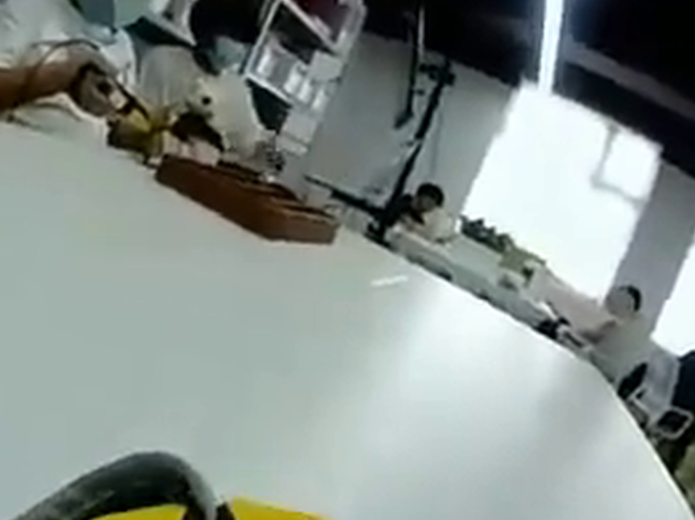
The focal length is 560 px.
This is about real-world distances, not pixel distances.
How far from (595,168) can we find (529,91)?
1.02 m

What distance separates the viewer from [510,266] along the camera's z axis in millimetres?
3434

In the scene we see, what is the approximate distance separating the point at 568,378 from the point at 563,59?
4703 mm

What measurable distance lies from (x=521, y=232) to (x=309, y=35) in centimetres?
278.6

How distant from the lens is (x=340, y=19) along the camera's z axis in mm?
4549

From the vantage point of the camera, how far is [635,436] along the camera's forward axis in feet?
2.80

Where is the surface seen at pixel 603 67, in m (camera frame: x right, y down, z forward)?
(2.435, -1.683, 4.575)

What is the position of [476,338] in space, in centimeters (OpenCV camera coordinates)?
(23.3, 13.6, 98.2)

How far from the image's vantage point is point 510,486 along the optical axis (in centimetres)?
40.1

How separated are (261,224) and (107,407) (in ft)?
2.18

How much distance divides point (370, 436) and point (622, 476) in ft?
1.33

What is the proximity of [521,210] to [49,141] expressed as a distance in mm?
5093

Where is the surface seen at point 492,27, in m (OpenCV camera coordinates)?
(1.464, -2.130, 4.902)

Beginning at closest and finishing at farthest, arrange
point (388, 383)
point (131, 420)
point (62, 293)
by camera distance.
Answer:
point (131, 420), point (62, 293), point (388, 383)

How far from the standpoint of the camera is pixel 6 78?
0.96 meters

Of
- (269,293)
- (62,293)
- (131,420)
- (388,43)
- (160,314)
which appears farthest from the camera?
(388,43)

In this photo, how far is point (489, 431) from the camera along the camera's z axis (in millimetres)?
507

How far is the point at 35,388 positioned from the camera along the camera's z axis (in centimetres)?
22.3

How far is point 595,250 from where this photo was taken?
210.37 inches

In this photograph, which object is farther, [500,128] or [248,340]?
[500,128]

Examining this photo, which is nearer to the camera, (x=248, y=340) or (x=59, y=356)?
(x=59, y=356)

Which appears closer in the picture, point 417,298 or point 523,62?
point 417,298

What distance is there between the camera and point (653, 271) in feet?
17.22
